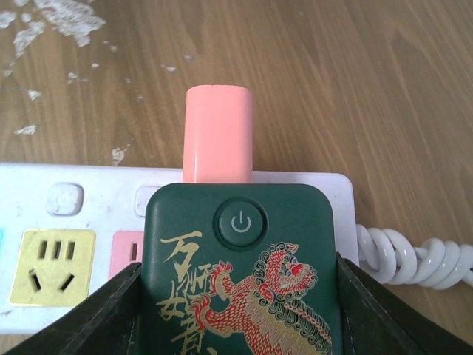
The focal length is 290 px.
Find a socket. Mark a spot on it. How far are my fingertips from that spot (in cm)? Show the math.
Where the fingertips would meet: pixel (239, 278), depth: about 9.6 cm
Socket: pixel (55, 257), depth: about 13.1 cm
Forward = object depth - fingertip depth = 13.1 - 9.6 = 3.5 cm
Right of the fingertips: about -8.4 cm
Down from the fingertips: about 0.3 cm
Total distance = sqrt(forward^2 + right^2 + down^2) = sqrt(3.5^2 + (-8.4)^2 + 0.3^2) = 9.1 cm
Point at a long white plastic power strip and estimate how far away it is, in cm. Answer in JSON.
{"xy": [37, 192], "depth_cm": 13.9}
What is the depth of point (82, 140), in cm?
17.9
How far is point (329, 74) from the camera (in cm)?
20.3
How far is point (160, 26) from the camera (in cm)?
20.4
